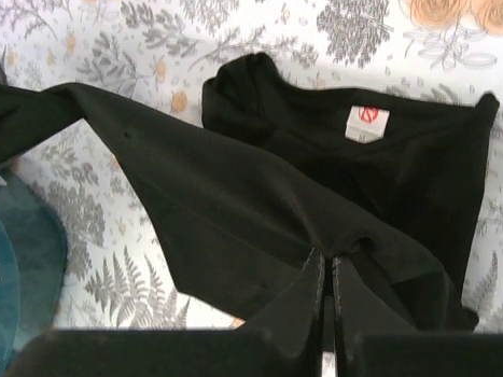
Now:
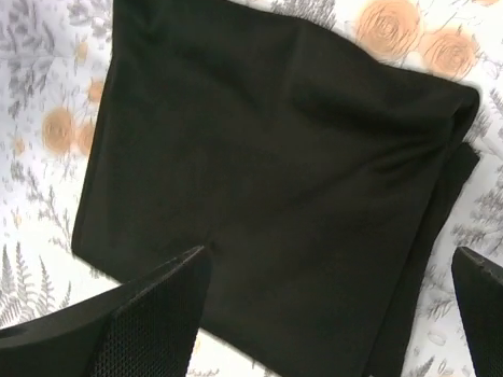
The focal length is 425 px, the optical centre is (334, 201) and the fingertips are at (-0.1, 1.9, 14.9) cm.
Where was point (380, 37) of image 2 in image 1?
[433, 7]
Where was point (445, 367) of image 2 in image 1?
out of view
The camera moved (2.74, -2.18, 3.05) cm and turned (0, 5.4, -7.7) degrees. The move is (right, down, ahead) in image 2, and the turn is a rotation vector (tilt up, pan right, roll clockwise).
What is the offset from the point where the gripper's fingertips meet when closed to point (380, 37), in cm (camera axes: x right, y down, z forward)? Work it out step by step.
In image 1: (433, 7)
Lens distortion: small
Without the rotation = (433, 7) rotated by (0, -5.4, 7.7) degrees = (416, 23)
Parallax in x = 416 − 380 = 36 px
Pixels from centre = 416 − 334 = 82 px
Depth = (focal length × move right − pixels from centre × move ahead) / parallax = (425 × 2.74 − 82 × 3.05) / 36 = (1164.5 − 250.1) / 36 = 914.4 / 36 = 25.4 cm
Right of the camera ≈ 2.8 cm
Down from the camera ≈ -9.9 cm
Offset = (right, down, depth) − fingertips = (2.8, -9.9, 25.4) − (-0.1, 1.9, 14.9) = (2.9, -11.8, 10.5) cm
Between the fingers? no
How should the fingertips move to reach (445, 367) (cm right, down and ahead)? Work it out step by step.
In image 1: out of view, so can't triangulate
Depth by eye ≈ 24.1 cm
Right of the camera = (x − centre x) × depth / focal length = (445 − 334) × 24.1 / 425 = 6.3 cm
Down from the camera = (y − centre y) × depth / focal length = (367 − 201) × 24.1 / 425 = 9.4 cm
Offset = (right, down, depth) − fingertips = (6.3, 9.4, 24.1) − (-0.1, 1.9, 14.9) = (6.4, 7.5, 9.2) cm
Between the fingers? no
